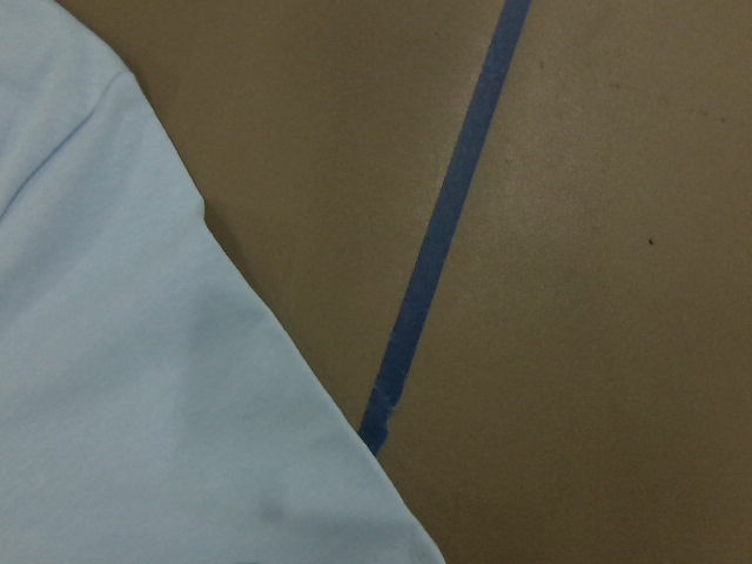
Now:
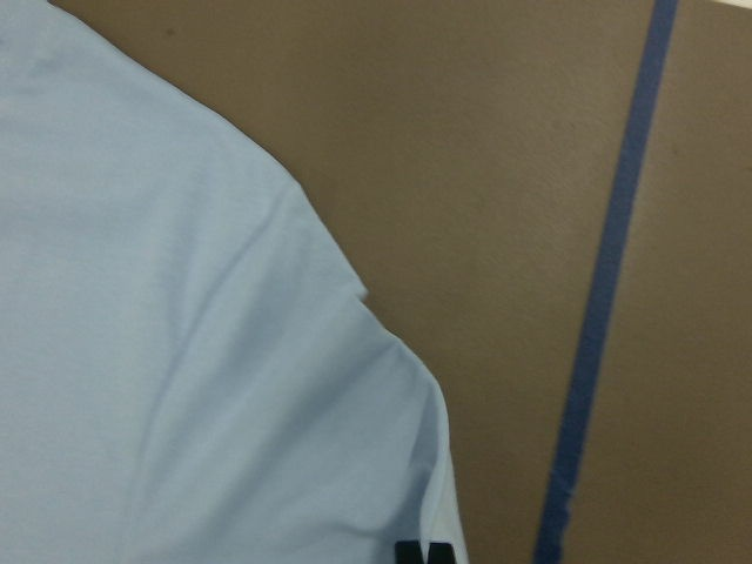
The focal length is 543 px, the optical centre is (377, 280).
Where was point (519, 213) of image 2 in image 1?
[369, 118]
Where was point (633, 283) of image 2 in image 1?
[481, 197]
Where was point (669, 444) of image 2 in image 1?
[500, 364]
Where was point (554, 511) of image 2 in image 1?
[372, 429]
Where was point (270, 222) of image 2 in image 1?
[97, 114]
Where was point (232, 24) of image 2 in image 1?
out of view
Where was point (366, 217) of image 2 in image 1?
[202, 114]
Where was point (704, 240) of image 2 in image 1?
[559, 156]
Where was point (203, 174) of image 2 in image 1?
[28, 59]
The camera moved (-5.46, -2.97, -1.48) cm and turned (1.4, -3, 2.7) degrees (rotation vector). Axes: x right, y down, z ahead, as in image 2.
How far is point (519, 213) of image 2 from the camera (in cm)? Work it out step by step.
Same point in image 1: (369, 118)
Lens distortion: small
Corrected for the turn = (369, 118) rotated by (-1.4, 3, -2.7) degrees = (390, 132)
Shift in x = 390 - 519 = -129 px
Pixels from centre = 390 - 377 = 13 px
Depth = (focal length * move right - pixels from centre * move ahead) / shift = (543 * (-5.46) - 13 * (-1.48)) / (-129) = (-2964.78 - (-19.24)) / (-129) = -2945.54 / (-129) = 22.8 cm
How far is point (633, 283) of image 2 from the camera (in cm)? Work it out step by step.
Same point in image 1: (481, 197)
Lens distortion: small
Corrected for the turn = (481, 197) rotated by (-1.4, 3, -2.7) degrees = (507, 204)
Shift in x = 507 - 633 = -126 px
Pixels from centre = 507 - 377 = 130 px
Depth = (focal length * move right - pixels from centre * move ahead) / shift = (543 * (-5.46) - 130 * (-1.48)) / (-126) = (-2964.78 - (-192.4)) / (-126) = -2772.38 / (-126) = 22.0 cm
